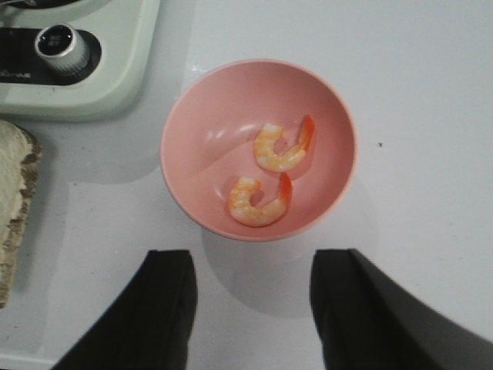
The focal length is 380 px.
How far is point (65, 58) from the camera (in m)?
0.278
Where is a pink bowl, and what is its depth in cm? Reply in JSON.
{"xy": [214, 122], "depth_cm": 30.1}
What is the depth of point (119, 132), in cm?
34.0
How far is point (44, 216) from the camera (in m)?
0.320
